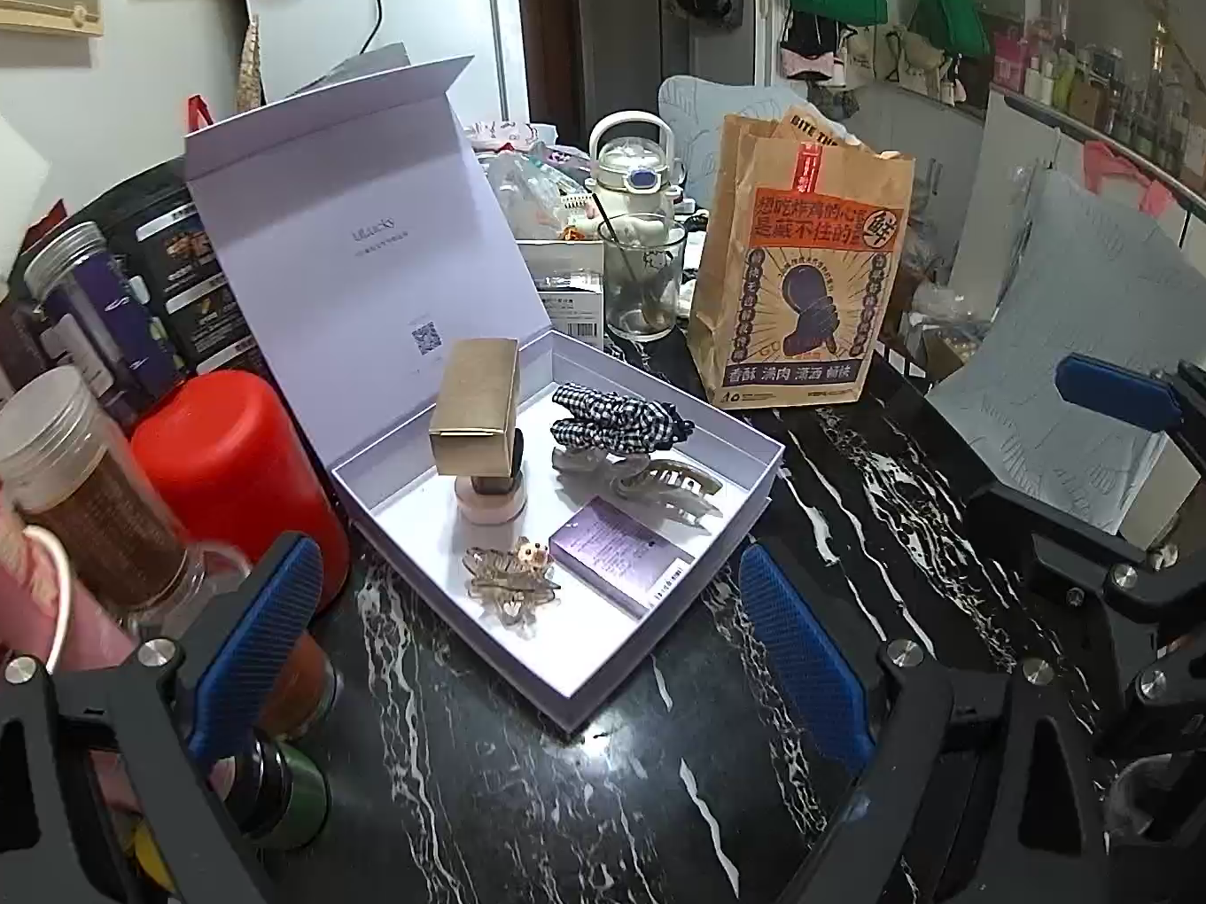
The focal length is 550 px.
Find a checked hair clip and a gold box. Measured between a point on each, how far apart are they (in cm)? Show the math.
Checked hair clip: pixel (618, 419), depth ≈ 32.6 cm
Gold box: pixel (476, 419), depth ≈ 30.9 cm
Gap across the image ≈ 8.4 cm
Depth gap = 32.6 - 30.9 = 1.7 cm
Total distance = √(gap across the image² + depth gap²) = √(8.4² + 1.7²) = 8.6 cm
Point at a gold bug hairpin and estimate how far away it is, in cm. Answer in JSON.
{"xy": [512, 579], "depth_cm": 32.3}
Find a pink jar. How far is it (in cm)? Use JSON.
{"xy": [492, 500], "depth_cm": 36.9}
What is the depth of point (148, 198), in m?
0.282
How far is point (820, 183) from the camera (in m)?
0.325
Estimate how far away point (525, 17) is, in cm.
320.1
